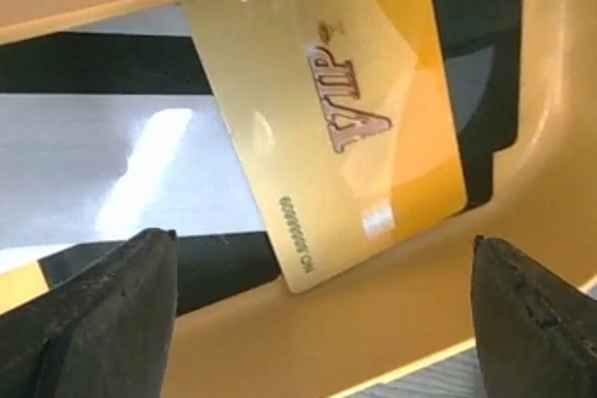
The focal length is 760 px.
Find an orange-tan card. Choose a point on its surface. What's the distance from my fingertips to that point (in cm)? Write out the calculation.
Where the fingertips would meet: pixel (320, 255), depth ~ 14.9 cm
Orange-tan card: pixel (315, 41), depth ~ 16.3 cm
Ahead = object depth - fingertip depth = 16.3 - 14.9 = 1.4 cm
Right of the fingertips ~ -0.1 cm
Down from the fingertips ~ -4.4 cm
Distance = sqrt(ahead**2 + right**2 + down**2) = sqrt(1.4**2 + (-0.1)**2 + (-4.4)**2) = 4.6 cm
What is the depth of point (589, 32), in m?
0.186
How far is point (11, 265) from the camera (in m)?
0.161
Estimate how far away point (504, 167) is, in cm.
20.7
